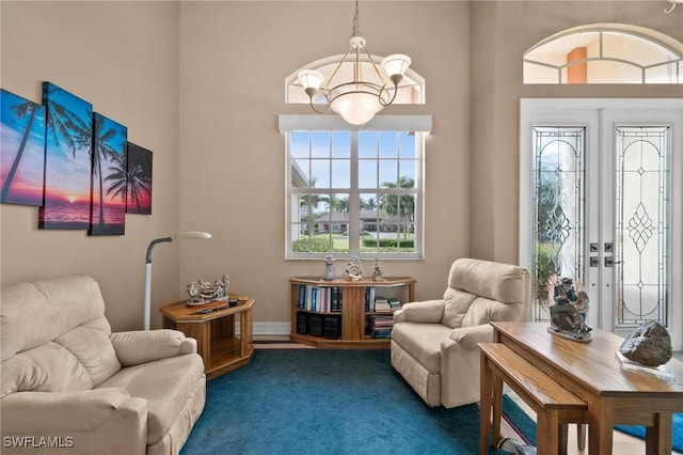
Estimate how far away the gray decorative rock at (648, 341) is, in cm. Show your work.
Edge pixels: (619, 350), (672, 350)
Actual size ~ 23.2 cm
Size in the image = 672 - 619 = 53 px
Focal length ~ 300 px
Distance = focal length * actual size / size in the image = 300 * 23.2 / 53 = 131.3 cm
